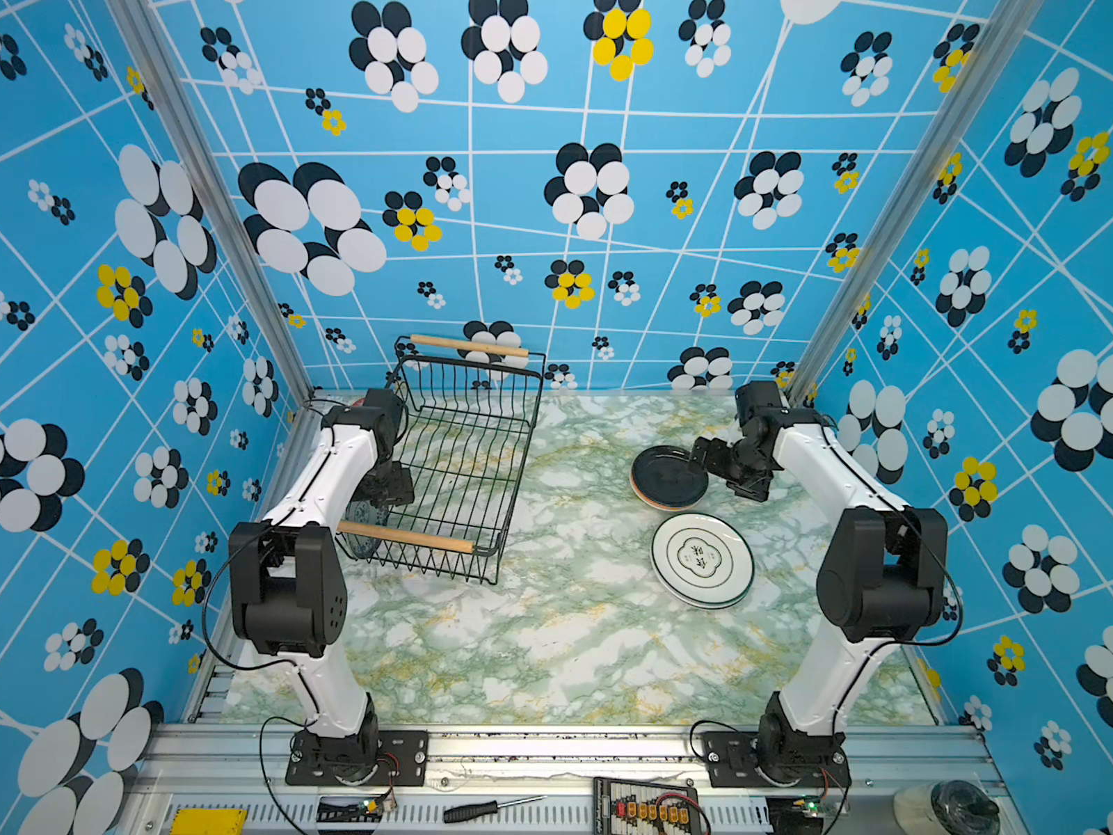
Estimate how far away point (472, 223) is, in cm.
94.8
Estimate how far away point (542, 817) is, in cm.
71.3
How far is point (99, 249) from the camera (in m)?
0.665
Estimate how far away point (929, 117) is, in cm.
80.7
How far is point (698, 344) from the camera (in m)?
1.172
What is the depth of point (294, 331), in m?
1.128
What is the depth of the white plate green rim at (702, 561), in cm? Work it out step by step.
Opposite edges: (651, 561), (754, 561)
Actual size ≈ 18.3 cm
Size in pixels = 754 − 651 = 103 px
Focal length ≈ 510 px
Distance from the camera = focal length × actual size ÷ size in pixels = 510 × 18.3 ÷ 103 = 90.6 cm
